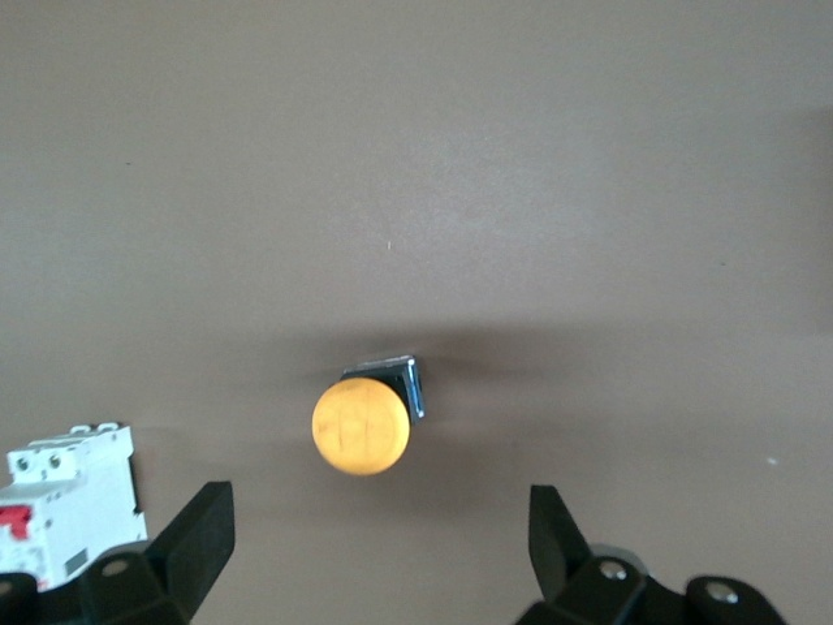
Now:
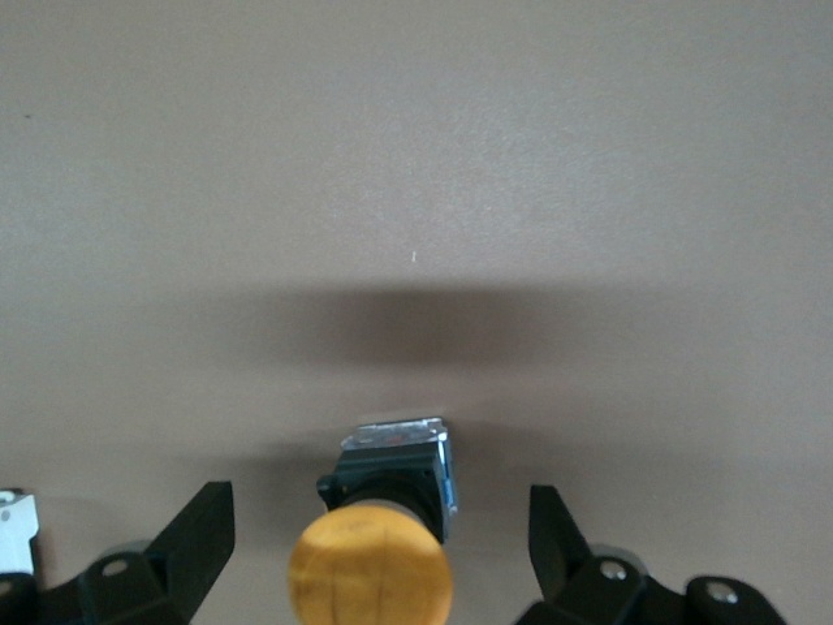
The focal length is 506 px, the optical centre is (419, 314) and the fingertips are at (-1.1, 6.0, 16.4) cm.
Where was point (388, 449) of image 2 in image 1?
[374, 369]
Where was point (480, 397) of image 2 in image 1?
[439, 340]
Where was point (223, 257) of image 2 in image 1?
[260, 252]
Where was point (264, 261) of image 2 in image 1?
[288, 252]
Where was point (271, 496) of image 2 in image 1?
[300, 421]
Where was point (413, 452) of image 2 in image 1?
[390, 368]
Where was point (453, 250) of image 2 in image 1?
[415, 240]
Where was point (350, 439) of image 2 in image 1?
[350, 368]
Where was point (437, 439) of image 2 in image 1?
[407, 363]
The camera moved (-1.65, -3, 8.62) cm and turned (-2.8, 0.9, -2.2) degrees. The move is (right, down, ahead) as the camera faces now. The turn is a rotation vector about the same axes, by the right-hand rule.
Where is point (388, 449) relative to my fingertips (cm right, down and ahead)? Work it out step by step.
In image 1: (374, 369)
Lens distortion: small
Corrected for the turn = (374, 369) rotated by (2.8, -0.9, 2.2) degrees = (365, 342)
Parallax in y = 342 - 449 = -107 px
Pixels from centre = 342 - 314 = 28 px
Depth = (focal length · move down - pixels from centre · move ahead) / parallax = (506 · (-3) - 28 · 8.62) / (-107) = (-1518 - 241.36) / (-107) = -1759.36 / (-107) = 16.4 cm
Right of the camera = (x - centre x) · depth / focal length = (388 - 419) · 16.4 / 506 = -1.0 cm
Down from the camera = (y - centre y) · depth / focal length = (449 - 314) · 16.4 / 506 = 4.4 cm
From the fingertips = (right, down, depth) - fingertips = (-1.0, 4.4, 16.4) - (-1.1, 6.0, 16.4) = (0.1, -1.6, 0.0) cm
If I closed now, would that point be between the fingertips? maybe
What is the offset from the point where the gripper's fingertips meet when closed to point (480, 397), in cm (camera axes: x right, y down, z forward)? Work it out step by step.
In image 1: (439, 340)
Lens distortion: small
Corrected for the turn = (439, 340) rotated by (2.8, -0.9, 2.2) degrees = (430, 316)
Parallax in y = 316 - 397 = -81 px
Pixels from centre = 316 - 314 = 2 px
Depth = (focal length · move down - pixels from centre · move ahead) / parallax = (506 · (-3) - 2 · 8.62) / (-81) = (-1518 - 17.24) / (-81) = -1535.24 / (-81) = 19.0 cm
Right of the camera = (x - centre x) · depth / focal length = (480 - 419) · 19.0 / 506 = 2.3 cm
Down from the camera = (y - centre y) · depth / focal length = (397 - 314) · 19.0 / 506 = 3.1 cm
From the fingertips = (right, down, depth) - fingertips = (2.3, 3.1, 19.0) - (-1.1, 6.0, 16.4) = (3.4, -2.9, 2.6) cm
If I closed now, would that point be between the fingertips? no
